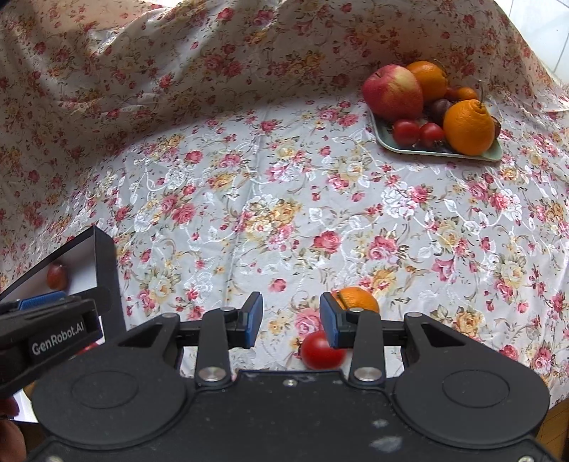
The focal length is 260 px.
### Not the pixel distance, the real one: how far is the green tray at pixel (388, 144) from the loose tomato at pixel (322, 351), in cm? No need to be exact.
I'd say 24 cm.

### Determine the additional camera distance of the apple at pixel (393, 92) over the loose tomato at pixel (322, 351). Use cm. No need to be exact.
It's 7 cm deeper.

### Work out how far the mandarin at pixel (357, 299) is from the camera's viewpoint. Use cm. No need to be exact.
The depth is 19 cm.

